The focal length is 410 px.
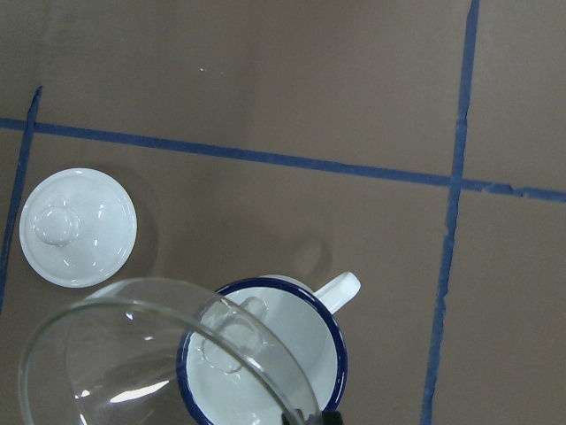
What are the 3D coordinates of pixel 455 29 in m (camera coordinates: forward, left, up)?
(0.368, -0.154, 0.166)

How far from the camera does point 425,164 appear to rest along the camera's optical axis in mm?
360

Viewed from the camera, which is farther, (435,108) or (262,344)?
(435,108)

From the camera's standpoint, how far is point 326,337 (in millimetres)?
262

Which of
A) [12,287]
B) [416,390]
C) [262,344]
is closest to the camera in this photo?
[262,344]

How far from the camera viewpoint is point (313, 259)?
1.181ft

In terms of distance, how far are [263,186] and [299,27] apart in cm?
14.9

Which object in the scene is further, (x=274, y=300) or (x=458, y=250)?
(x=458, y=250)

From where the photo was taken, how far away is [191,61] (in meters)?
0.38

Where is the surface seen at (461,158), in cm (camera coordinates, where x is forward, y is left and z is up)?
(35.8, -15.5, 4.9)

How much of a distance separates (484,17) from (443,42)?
0.04 meters

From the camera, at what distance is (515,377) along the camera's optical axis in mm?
343

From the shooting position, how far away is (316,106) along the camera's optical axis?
14.55 inches

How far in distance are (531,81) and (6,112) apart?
482 mm

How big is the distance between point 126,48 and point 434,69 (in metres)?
0.28

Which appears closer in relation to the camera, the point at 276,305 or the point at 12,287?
the point at 276,305

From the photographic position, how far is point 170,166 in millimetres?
375

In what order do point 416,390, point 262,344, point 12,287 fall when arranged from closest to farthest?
point 262,344, point 416,390, point 12,287

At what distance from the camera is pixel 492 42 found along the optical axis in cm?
36.5

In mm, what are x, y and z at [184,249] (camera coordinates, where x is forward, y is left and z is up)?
(369, 89, -31)

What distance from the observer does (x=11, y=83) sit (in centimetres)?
39.0

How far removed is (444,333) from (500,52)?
25.1 cm

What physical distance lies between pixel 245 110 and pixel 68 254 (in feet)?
0.66
